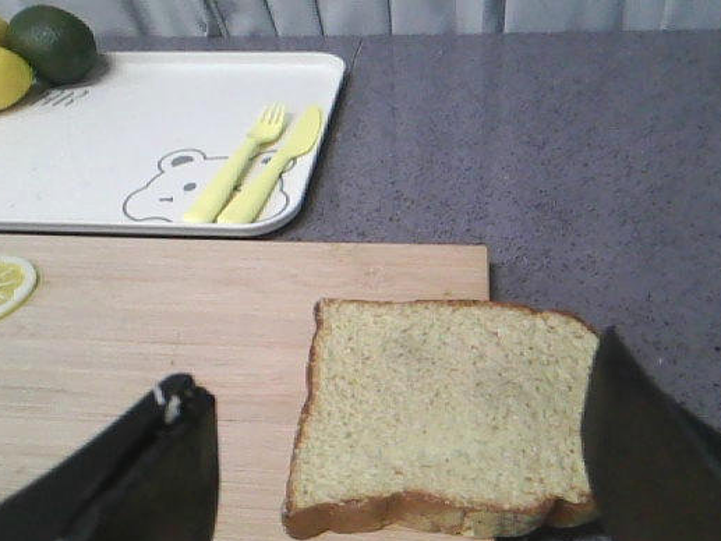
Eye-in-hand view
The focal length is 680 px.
Q: Find the distance between the spot at x=601, y=141 and the camera. (Unit: cm) Digits only.
A: 51.0
Q: Order the spot at x=495, y=335 and the spot at x=314, y=292 by distance to the camera: which is closest?
A: spot at x=495, y=335
Q: Find the real distance, not the image one, between the spot at x=91, y=123 and the spot at x=426, y=536. (Unit: cm) Digits only.
A: 45.2
Q: What's the distance to the spot at x=300, y=6 from the camera position? (Unit: cm) Digits only.
A: 68.5
Q: Find the real distance, not the image one, between the spot at x=495, y=335 and the spot at x=314, y=292. (Unit: cm) Digits only.
A: 10.8
